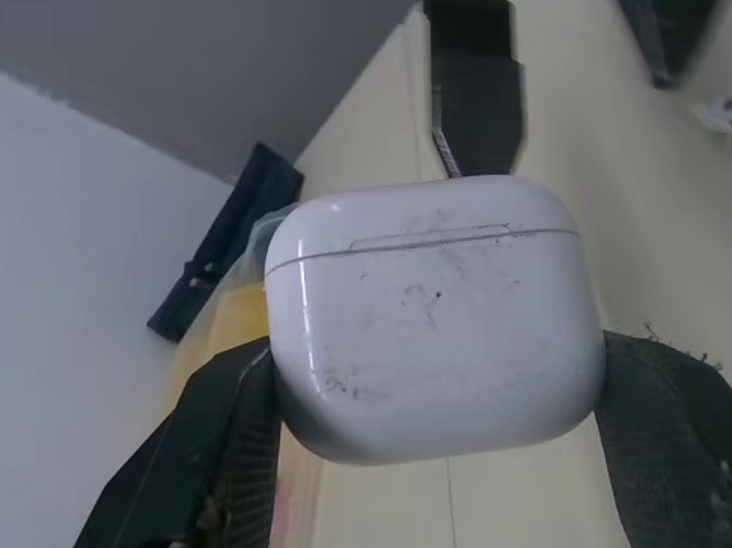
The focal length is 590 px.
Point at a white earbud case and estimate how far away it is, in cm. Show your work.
Location: (434, 316)
Opposite edges: (269, 339), (592, 301)
Span in pixels = √((592 - 269)² + (339 - 301)²) = 325 px
Actual span ≈ 5.1 cm
Depth = focal length × actual span / span in pixels = 590 × 5.1 / 325 = 9.3 cm
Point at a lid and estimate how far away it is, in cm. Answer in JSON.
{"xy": [419, 211], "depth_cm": 9.4}
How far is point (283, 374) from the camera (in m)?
0.089
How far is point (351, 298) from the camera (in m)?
0.088
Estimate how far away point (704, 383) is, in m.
0.074
